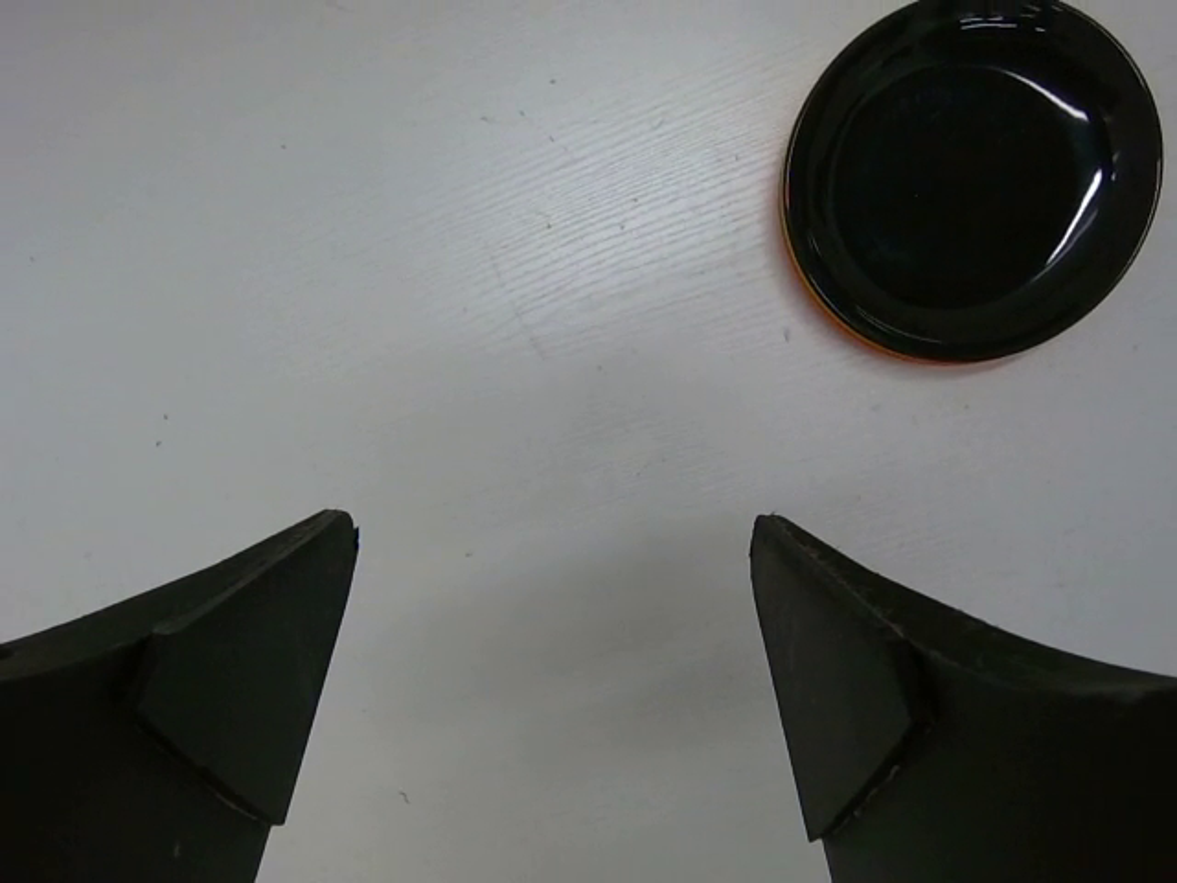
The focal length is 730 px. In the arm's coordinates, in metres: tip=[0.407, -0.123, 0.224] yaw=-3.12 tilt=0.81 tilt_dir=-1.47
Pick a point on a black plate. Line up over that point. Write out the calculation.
Black plate: pixel (966, 175)
Where the gripper would land: (605, 451)
Gap right in the picture ≈ 0.157 m
Gap up in the picture ≈ 0.123 m
Picture right, in the arm's axes = (cos(yaw), sin(yaw)) = (cos(-3.12), sin(-3.12)) = (-1.000, -0.022)
Picture up, in the arm's axes = (-sin(yaw), cos(yaw)) = (0.022, -1.000)
Move = gap right × picture right + gap up × picture up = 0.157 × (-1.000, -0.022) + 0.123 × (0.022, -1.000) = (-0.154, -0.126) m
New position = tip + move = (0.407, -0.123) + (-0.154, -0.126) = (0.253, -0.249) m
Distance to move = √((-0.154)² + (-0.126)²) = 0.199 m
Lined up to begin with (within 0.02 m)? 0.199 ≥ 0.02, so no
